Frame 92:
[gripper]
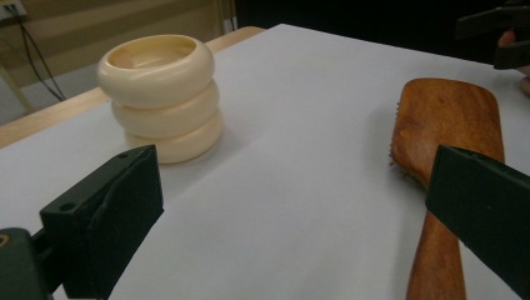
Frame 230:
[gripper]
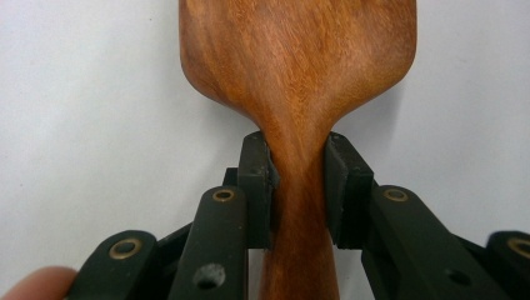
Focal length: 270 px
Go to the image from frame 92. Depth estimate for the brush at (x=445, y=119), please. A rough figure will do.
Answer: around 237 mm
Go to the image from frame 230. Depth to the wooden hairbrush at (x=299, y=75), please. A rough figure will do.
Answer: around 77 mm
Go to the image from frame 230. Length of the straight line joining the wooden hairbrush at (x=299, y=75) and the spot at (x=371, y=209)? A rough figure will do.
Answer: around 41 mm
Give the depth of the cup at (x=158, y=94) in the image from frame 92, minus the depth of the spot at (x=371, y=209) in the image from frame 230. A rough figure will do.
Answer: 153 mm
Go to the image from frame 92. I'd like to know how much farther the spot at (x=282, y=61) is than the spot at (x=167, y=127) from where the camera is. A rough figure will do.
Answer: around 206 mm
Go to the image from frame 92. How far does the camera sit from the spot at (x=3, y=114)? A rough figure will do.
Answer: around 1346 mm
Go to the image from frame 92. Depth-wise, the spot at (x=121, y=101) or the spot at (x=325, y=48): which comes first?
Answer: the spot at (x=121, y=101)
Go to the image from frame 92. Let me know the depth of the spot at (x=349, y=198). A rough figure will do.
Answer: around 235 mm
